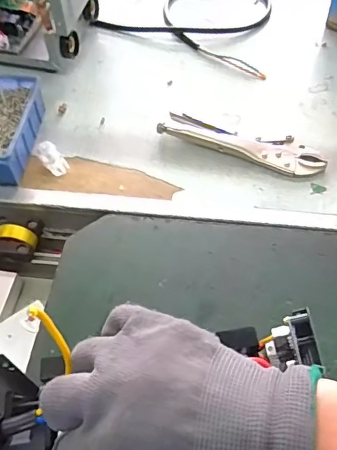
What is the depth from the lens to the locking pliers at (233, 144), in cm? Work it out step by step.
Edge pixels: (169, 116), (326, 168)
Physical span parallel to the image plane ≈ 21.2 cm
Apparent span = √((326 − 169)² + (168 − 116)²) = 165 px
Focal length ≈ 460 px
Depth = focal length × physical span / apparent span = 460 × 21.2 / 165 = 59.1 cm
